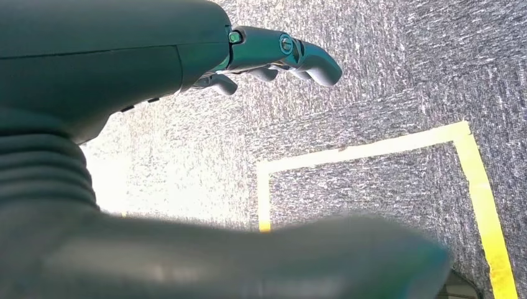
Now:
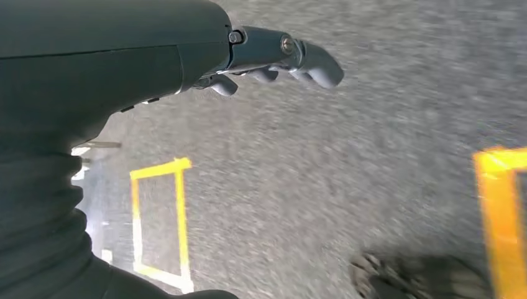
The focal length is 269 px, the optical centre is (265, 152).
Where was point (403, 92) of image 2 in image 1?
[370, 123]
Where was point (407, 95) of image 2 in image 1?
[373, 126]
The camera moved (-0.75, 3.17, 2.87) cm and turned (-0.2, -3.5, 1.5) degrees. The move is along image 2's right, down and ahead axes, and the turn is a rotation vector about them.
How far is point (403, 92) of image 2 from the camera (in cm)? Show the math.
Match in image 1: (370, 123)
Lens distortion: small
With the camera's turn undone = (370, 123) rotated by (0.2, 3.5, -1.5) degrees = (389, 118)
Shift in y = 118 - 92 = 26 px
Pixels from centre = 118 - 152 = -34 px
Depth = (focal length * move down - pixels from centre * move ahead) / shift = (269 * 3.17 - (-34) * 2.87) / 26 = (852.73 - (-97.58)) / 26 = 950.31 / 26 = 36.6 cm
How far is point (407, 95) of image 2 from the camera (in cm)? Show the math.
Match in image 1: (373, 126)
Lens distortion: small
With the camera's turn undone = (373, 126) rotated by (0.2, 3.5, -1.5) degrees = (392, 121)
Shift in y = 121 - 95 = 26 px
Pixels from centre = 121 - 152 = -31 px
Depth = (focal length * move down - pixels from centre * move ahead) / shift = (269 * 3.17 - (-31) * 2.87) / 26 = (852.73 - (-88.97)) / 26 = 941.7 / 26 = 36.2 cm
